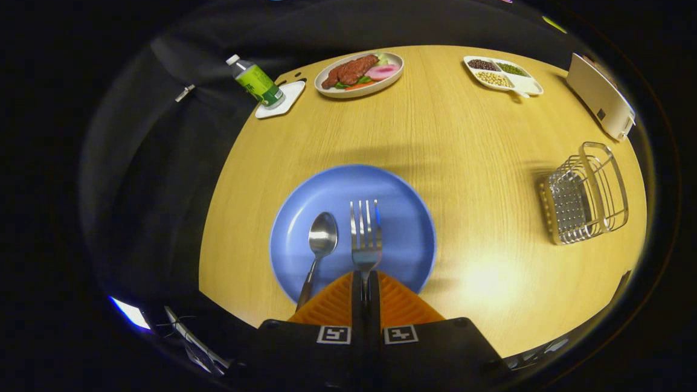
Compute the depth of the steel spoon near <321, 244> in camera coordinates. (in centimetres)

Estimated at 23.6cm.

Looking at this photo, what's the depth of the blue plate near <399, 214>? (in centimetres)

About 21.8cm.

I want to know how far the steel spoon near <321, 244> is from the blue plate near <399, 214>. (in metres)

Roughly 0.104m.

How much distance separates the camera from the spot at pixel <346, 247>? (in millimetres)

The camera is 231mm from the spot at pixel <346, 247>.

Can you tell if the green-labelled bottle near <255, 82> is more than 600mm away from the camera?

Nope

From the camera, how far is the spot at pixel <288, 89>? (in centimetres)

The depth is 45.4cm.

